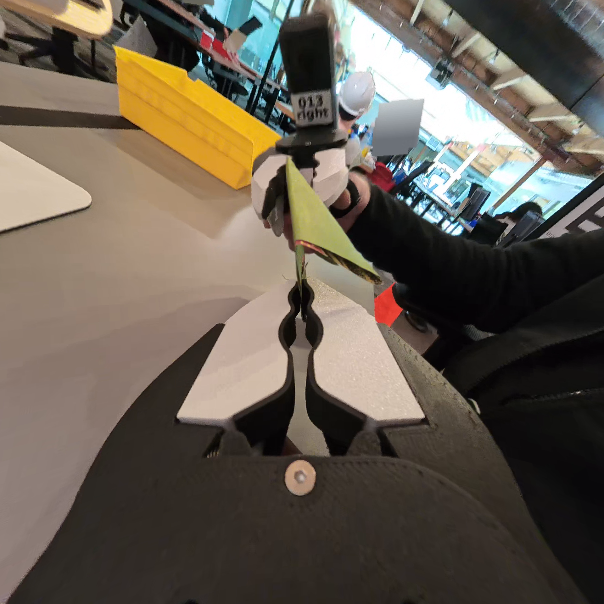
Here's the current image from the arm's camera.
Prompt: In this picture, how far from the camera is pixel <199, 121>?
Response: 0.467 m

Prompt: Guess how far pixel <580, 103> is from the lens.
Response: 3.098 m

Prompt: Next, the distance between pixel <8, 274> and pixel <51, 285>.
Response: 0.027 m

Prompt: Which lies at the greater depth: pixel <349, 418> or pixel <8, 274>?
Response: pixel <8, 274>

